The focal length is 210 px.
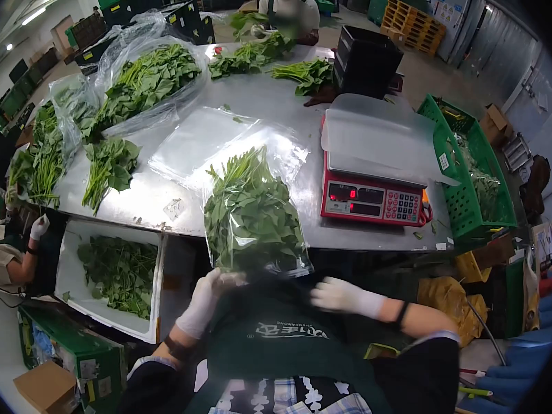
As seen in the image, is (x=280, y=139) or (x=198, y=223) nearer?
(x=198, y=223)

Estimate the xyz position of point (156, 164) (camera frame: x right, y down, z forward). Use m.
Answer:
(-0.383, -0.136, 0.594)

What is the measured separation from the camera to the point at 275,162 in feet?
1.95

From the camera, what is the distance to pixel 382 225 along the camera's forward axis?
53.9 cm

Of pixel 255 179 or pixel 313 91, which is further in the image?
pixel 313 91

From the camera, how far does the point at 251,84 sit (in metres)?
0.77

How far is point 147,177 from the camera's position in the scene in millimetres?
575

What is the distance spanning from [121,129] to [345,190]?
2.687 feet

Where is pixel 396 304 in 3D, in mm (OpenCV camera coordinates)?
(273, 217, 383)

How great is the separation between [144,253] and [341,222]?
96.5cm

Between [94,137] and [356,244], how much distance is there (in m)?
1.08

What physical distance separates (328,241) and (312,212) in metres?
0.09

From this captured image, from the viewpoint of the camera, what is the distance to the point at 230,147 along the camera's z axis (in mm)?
608

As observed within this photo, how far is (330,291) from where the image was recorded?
17.07 inches

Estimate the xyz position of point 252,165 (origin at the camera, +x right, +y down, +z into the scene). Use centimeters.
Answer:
(-5.9, -10.2, 51.5)

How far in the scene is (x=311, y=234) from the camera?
1.697 feet

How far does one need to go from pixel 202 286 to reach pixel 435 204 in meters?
0.73

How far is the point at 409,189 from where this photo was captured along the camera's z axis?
49.9 cm

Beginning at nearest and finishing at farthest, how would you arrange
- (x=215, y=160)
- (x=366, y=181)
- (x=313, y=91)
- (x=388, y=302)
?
(x=388, y=302)
(x=366, y=181)
(x=215, y=160)
(x=313, y=91)

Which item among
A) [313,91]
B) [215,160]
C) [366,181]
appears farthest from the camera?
[313,91]

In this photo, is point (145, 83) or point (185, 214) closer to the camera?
point (185, 214)

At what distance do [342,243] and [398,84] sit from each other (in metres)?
0.83

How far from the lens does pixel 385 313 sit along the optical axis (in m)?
0.38
